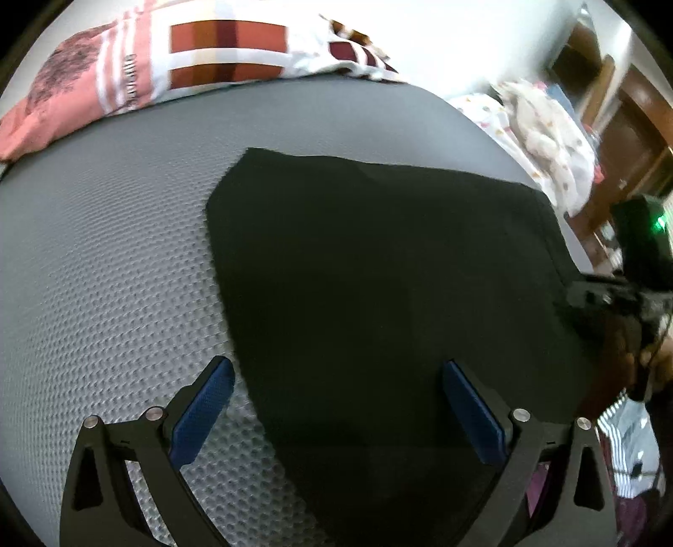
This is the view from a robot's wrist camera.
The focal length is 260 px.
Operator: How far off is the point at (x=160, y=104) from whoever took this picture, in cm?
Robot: 21.6 centimetres
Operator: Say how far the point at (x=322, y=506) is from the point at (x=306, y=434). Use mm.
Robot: 36 millimetres
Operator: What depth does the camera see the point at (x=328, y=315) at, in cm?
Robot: 11.3 centimetres
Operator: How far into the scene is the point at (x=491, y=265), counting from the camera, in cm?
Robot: 14.8 centimetres
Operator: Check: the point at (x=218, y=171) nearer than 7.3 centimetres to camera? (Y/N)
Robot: N
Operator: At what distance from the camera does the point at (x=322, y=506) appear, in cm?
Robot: 8.0 centimetres
